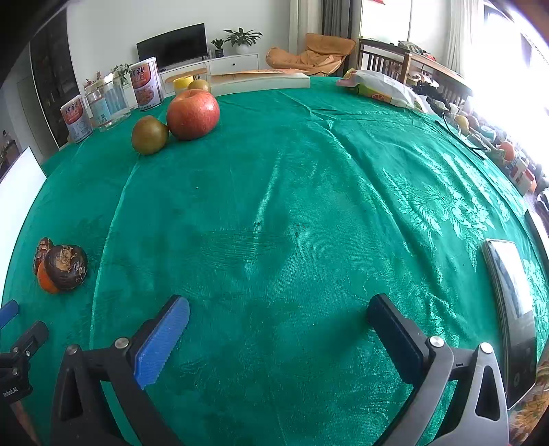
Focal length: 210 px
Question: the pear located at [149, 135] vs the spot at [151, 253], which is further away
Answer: The pear located at [149, 135].

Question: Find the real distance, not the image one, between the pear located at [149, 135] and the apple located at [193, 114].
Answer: About 56 mm.

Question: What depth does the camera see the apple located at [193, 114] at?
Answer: About 192 mm.

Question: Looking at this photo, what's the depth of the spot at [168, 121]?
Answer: About 199 mm.

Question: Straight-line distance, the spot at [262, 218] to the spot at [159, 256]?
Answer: About 79 mm.

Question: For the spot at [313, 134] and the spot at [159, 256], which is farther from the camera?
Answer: The spot at [313, 134].

